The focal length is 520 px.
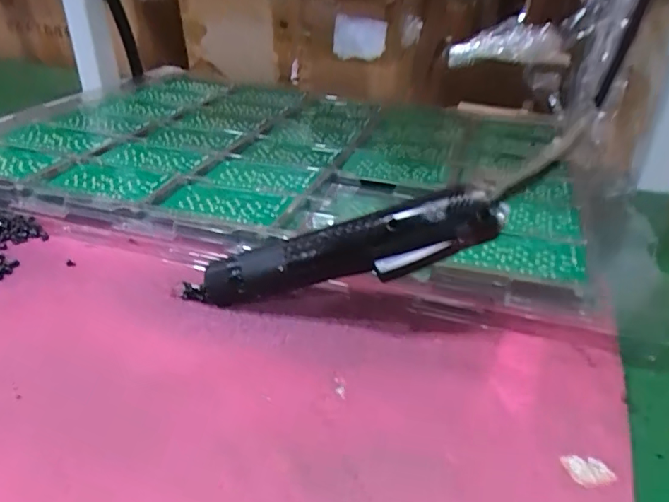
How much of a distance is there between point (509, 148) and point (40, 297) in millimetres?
490

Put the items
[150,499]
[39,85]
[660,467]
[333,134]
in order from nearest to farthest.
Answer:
1. [150,499]
2. [660,467]
3. [333,134]
4. [39,85]

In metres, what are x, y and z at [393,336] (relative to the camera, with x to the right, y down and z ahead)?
(0.039, 0.056, 0.342)

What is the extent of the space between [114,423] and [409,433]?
15.6 cm

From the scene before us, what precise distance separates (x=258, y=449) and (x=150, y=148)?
15.54 inches

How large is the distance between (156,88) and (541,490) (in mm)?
744

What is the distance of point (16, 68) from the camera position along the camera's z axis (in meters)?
1.46

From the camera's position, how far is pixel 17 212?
1.490ft

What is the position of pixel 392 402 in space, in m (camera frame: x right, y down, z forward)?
(0.033, 0.085, 0.292)

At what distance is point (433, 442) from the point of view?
0.881 feet

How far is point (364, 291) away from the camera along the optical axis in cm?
38.3

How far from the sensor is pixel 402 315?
1.180 feet

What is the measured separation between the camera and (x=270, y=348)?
0.34 metres

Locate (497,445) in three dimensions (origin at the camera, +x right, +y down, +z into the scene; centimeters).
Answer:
(8.4, 9.9, 26.6)

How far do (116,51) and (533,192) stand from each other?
0.65 meters

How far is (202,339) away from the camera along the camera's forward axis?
34.0 centimetres

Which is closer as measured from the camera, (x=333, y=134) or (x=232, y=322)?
(x=232, y=322)

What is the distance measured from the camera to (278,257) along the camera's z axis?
35.1 centimetres

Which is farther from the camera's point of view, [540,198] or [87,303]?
[540,198]

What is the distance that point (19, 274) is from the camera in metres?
0.40

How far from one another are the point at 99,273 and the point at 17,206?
0.406ft

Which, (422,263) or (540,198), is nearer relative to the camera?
(422,263)

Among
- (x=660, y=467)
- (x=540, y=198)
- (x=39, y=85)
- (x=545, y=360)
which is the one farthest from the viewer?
(x=39, y=85)
